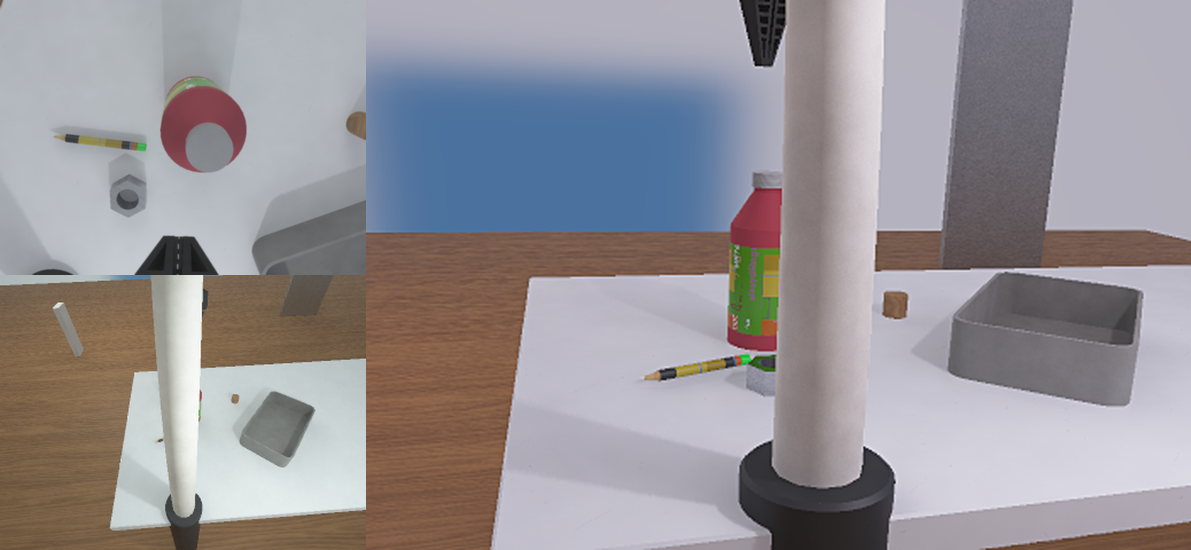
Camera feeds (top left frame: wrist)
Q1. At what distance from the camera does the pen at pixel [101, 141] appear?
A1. 371 millimeters

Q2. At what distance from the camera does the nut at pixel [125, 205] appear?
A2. 389 millimeters

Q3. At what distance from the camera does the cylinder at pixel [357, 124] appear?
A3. 357 millimeters

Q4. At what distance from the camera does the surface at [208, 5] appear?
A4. 347 millimeters

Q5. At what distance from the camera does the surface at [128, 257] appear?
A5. 418 millimeters

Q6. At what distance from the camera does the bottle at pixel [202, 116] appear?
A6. 235 millimeters

